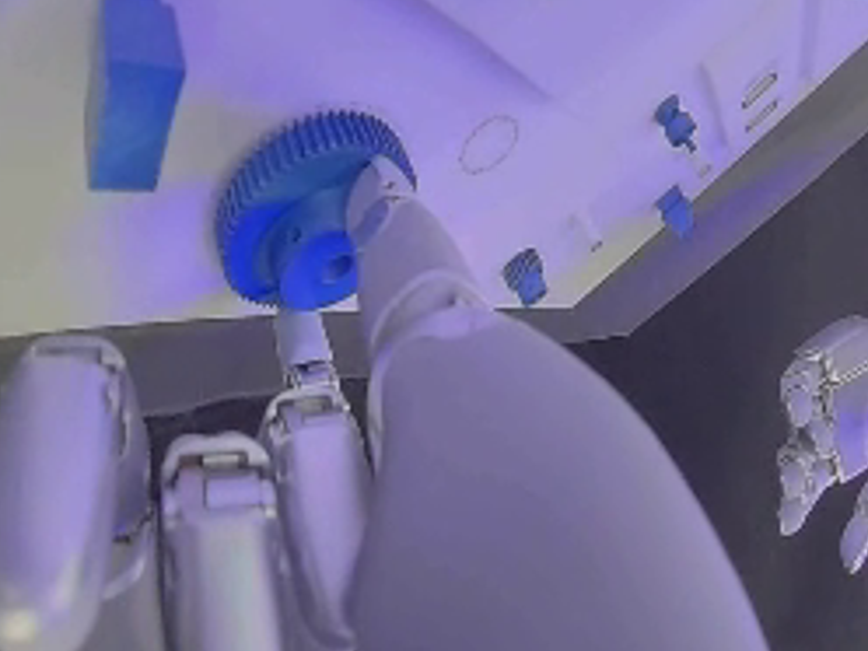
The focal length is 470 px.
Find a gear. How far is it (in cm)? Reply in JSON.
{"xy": [309, 208], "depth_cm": 11.8}
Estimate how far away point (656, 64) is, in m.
0.159
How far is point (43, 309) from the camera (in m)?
0.108
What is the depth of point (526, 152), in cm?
17.2
